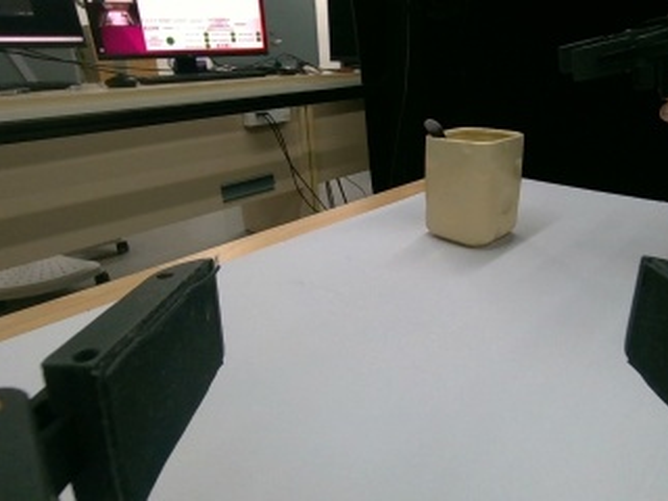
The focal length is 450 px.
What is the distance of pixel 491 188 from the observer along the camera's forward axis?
0.431m

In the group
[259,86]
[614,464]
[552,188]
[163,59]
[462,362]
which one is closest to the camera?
[614,464]

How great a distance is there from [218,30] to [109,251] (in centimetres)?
107.2

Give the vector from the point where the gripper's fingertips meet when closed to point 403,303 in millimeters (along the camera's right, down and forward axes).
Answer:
(39, 37, 260)

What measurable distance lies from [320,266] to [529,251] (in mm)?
212

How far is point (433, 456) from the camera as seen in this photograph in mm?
230

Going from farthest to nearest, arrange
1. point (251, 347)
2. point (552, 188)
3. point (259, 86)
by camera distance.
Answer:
1. point (259, 86)
2. point (552, 188)
3. point (251, 347)

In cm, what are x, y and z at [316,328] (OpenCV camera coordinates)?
(-1.3, 6.0, 34.9)

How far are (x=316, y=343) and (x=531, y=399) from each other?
0.150 metres

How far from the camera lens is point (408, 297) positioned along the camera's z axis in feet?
1.251

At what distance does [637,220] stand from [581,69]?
0.257 meters

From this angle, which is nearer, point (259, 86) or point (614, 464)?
point (614, 464)

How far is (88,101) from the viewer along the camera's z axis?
1.213m

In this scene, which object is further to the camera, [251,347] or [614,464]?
[251,347]

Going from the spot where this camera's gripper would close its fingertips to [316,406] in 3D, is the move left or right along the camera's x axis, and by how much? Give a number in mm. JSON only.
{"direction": "left", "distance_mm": 30}

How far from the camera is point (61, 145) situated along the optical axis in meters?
1.251

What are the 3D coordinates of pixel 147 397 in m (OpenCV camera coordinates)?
(-0.028, 0.023, 0.072)

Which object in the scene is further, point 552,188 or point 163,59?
point 163,59

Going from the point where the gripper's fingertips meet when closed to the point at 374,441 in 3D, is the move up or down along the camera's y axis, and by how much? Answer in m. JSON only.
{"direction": "down", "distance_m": 0.095}

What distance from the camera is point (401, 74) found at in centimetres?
139.5

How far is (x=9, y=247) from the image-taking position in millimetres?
1267

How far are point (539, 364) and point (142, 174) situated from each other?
4.456ft

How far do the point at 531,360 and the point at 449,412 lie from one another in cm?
7.5

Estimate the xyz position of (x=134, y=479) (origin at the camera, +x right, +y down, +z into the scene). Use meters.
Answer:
(-0.029, 0.034, 0.069)

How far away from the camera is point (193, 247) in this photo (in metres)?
2.128

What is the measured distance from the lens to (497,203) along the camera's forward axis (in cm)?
44.3

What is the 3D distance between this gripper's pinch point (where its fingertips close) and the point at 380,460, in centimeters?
15.5
